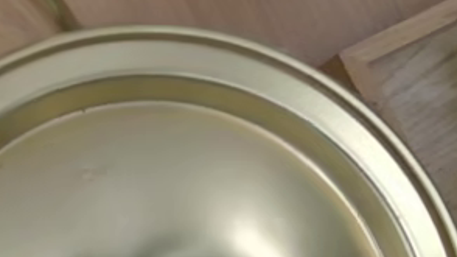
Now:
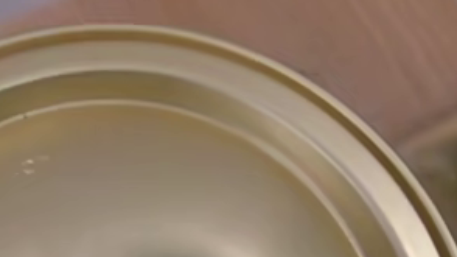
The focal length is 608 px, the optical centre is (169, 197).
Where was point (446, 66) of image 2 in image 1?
out of view
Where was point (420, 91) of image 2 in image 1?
out of view
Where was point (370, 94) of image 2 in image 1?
out of view
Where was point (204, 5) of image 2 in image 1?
out of view
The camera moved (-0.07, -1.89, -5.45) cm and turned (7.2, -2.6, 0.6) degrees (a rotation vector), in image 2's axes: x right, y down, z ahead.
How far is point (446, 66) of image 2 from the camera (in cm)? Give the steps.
Same point in image 1: out of view, so can't triangulate
Estimated depth ≈ 30.8 cm
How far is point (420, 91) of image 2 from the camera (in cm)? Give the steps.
Same point in image 1: out of view, so can't triangulate
Estimated depth ≈ 30.5 cm
